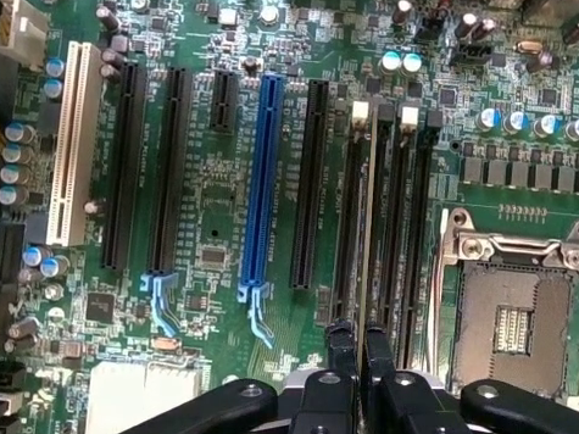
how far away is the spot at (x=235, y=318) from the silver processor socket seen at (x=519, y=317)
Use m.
Approximately 0.126 m.
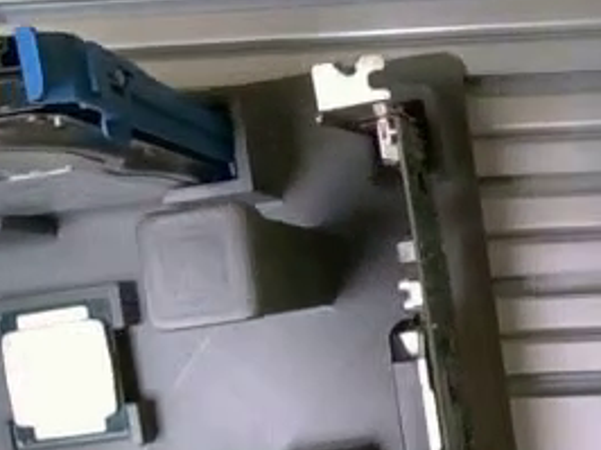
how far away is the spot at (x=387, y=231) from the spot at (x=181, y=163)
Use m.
Approximately 0.085 m.
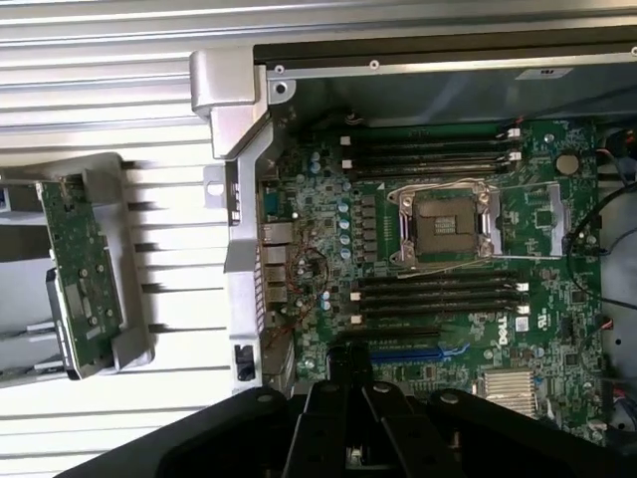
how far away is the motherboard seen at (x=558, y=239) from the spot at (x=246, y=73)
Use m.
Approximately 0.258 m.
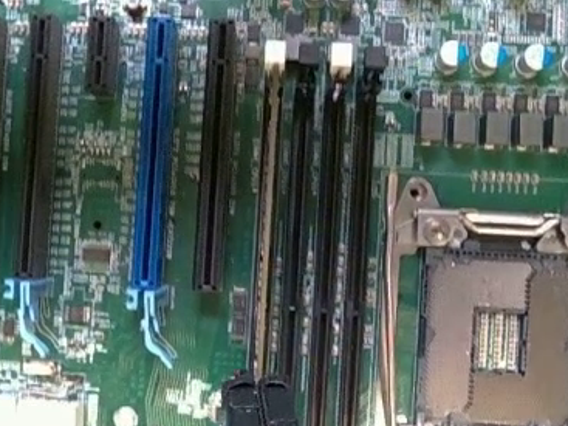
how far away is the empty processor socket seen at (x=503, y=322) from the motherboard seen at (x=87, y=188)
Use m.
Approximately 0.146 m.
